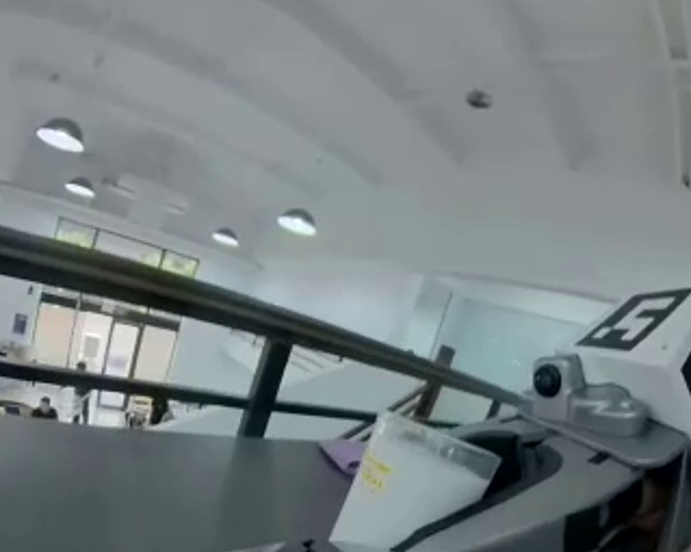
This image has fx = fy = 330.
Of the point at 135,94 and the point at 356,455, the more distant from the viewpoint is the point at 135,94.
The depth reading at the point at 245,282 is 672 cm.
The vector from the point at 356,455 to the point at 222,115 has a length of 509 cm.
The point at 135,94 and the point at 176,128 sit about 84 cm from each other.
